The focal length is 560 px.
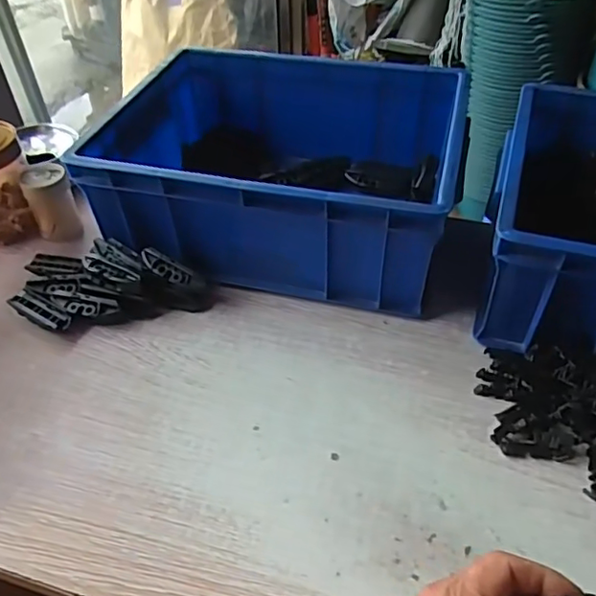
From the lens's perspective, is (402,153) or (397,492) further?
(402,153)

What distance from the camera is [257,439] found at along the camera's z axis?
43.0 centimetres

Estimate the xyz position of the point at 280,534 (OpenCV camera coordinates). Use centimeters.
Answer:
(-1.2, 16.1, 37.8)

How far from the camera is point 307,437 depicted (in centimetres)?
43.0

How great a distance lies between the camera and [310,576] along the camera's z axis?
1.178 ft

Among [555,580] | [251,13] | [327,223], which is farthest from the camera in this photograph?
[251,13]

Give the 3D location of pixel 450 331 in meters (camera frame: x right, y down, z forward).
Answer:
(0.138, 0.030, 0.502)

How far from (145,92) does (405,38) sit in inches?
49.58

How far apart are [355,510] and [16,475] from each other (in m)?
0.250

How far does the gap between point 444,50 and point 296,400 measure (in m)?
1.374

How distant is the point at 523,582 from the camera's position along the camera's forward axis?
0.944 ft

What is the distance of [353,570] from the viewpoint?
0.361 metres

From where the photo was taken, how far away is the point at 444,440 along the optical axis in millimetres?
425

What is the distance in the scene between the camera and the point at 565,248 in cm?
38.9

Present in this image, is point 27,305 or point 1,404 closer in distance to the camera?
point 1,404

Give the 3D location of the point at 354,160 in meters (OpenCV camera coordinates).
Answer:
(0.068, -0.168, 0.678)

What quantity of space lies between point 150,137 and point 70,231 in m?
0.138

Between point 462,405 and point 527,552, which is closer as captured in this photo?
point 527,552

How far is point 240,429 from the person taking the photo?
43.7cm

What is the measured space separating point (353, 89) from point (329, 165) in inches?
3.46

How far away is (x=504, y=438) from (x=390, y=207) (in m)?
0.195

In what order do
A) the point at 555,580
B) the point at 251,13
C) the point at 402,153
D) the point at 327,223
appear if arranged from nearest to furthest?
1. the point at 555,580
2. the point at 327,223
3. the point at 402,153
4. the point at 251,13

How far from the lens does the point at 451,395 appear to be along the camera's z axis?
45.3 cm
